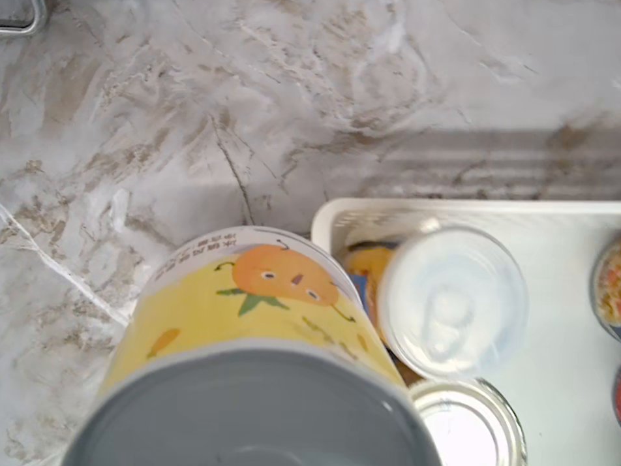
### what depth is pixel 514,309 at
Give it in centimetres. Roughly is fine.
21

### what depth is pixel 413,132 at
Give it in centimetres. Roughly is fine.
36

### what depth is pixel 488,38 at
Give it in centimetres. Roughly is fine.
37

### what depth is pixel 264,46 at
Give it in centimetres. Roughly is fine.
34

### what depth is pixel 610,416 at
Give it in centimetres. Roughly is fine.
37

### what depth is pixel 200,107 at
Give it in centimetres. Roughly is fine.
33

